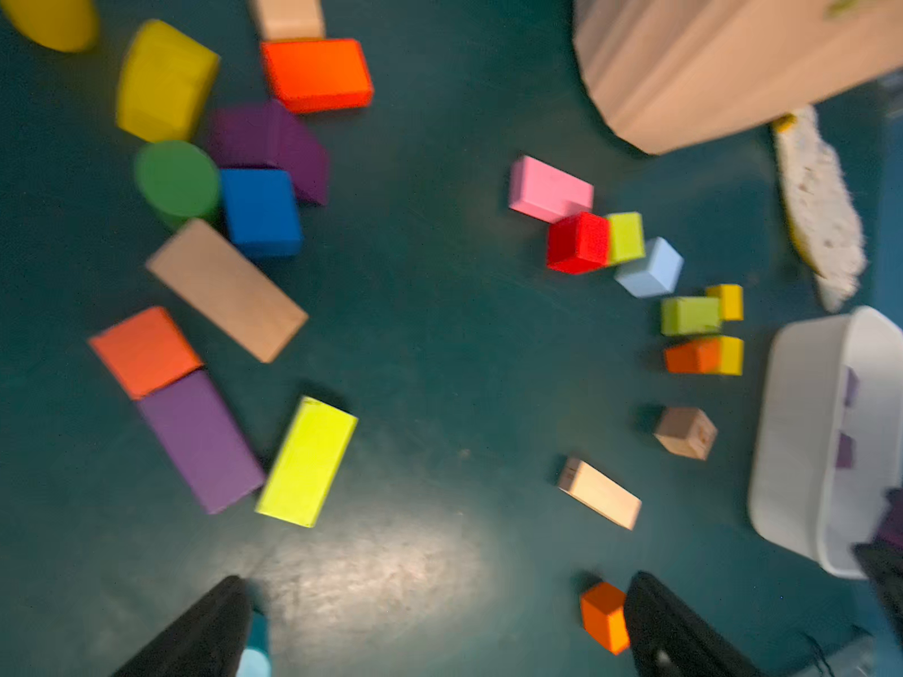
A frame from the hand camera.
> What's your best estimate of how long the purple brick at (x=185, y=412) is (cm)? Number only.
6.0
> What's the camera depth reading for the plain wooden block at (x=197, y=262) (cm)? Number only.
16.5
> Find the distance between the red-orange block at (x=144, y=351) and the camera. Report lengths in cm. Number only.
16.9
